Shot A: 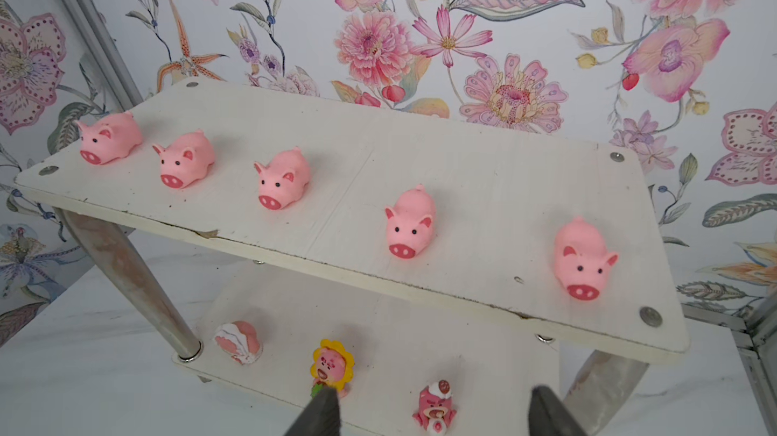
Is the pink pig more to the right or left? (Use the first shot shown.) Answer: Right
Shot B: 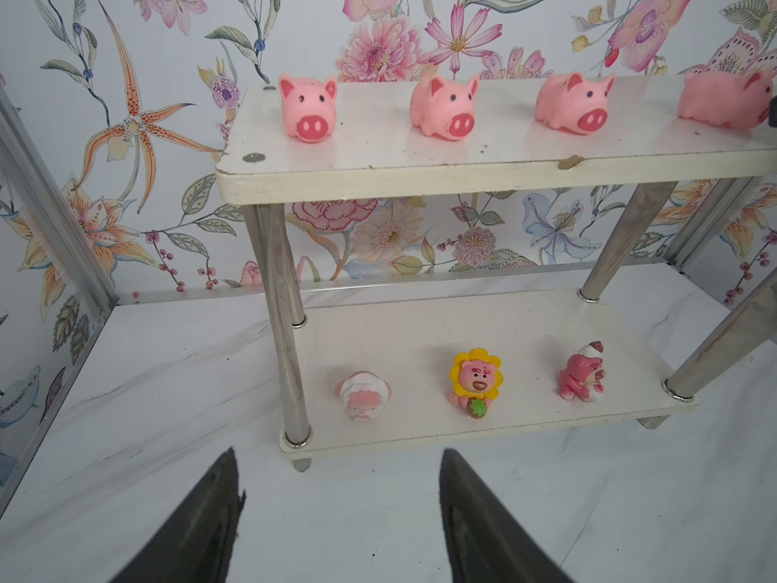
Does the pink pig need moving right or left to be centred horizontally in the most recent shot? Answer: Left
